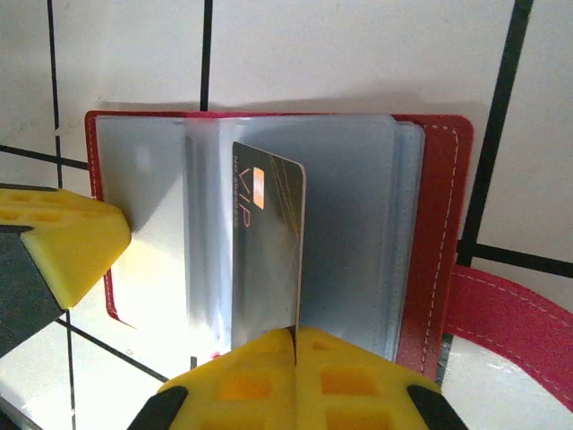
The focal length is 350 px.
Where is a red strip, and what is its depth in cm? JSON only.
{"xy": [494, 313], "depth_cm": 9.6}
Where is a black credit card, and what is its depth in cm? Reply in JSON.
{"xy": [269, 183], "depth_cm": 9.7}
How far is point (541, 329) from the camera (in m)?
0.092
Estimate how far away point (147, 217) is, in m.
0.149
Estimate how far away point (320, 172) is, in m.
0.107
